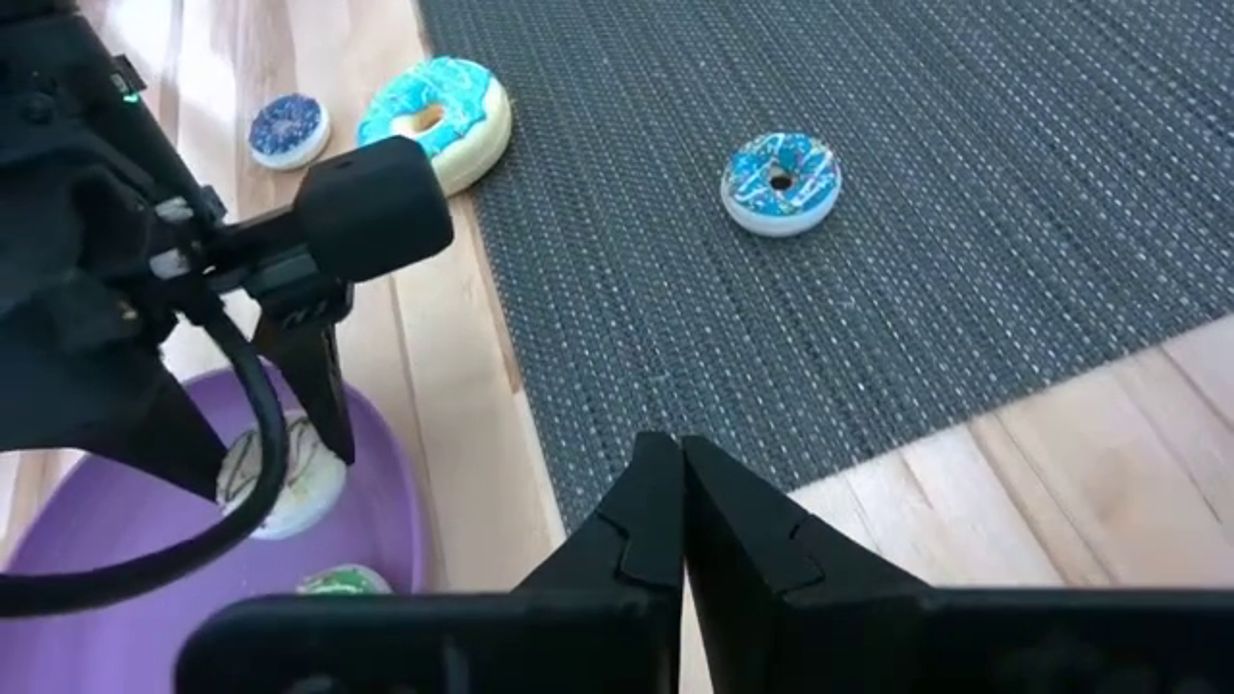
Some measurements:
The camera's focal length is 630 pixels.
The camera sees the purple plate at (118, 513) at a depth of 26.8 centimeters.
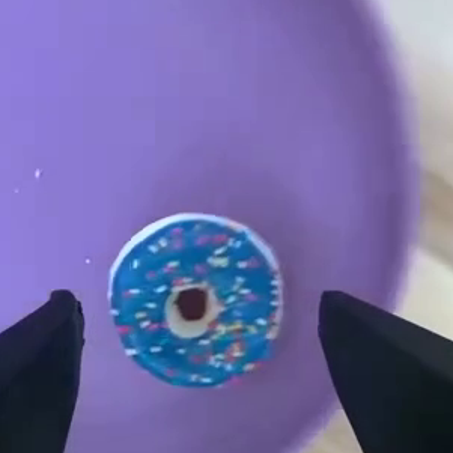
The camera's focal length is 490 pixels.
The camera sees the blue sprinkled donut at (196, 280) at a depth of 13.2 centimeters.
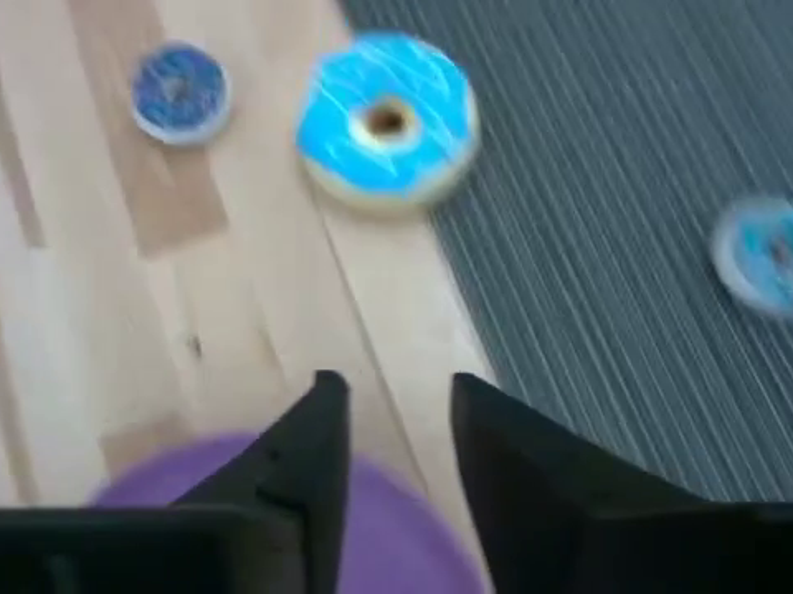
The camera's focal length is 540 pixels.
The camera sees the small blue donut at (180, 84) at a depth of 25.6 centimeters.
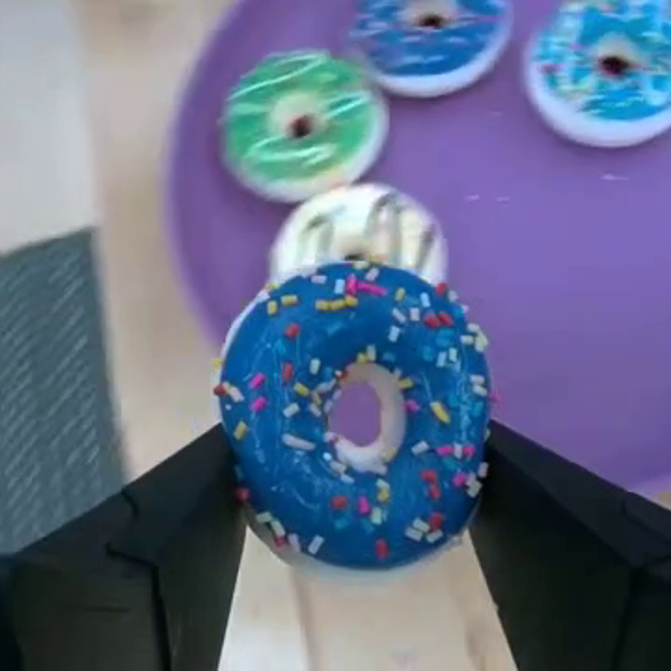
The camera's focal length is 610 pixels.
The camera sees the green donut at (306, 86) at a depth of 18.0 centimeters.
